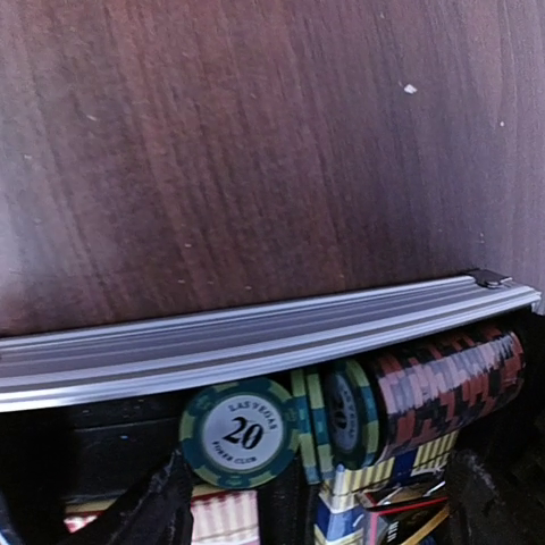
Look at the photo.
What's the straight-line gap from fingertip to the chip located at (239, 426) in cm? About 3.2 cm straight-line.
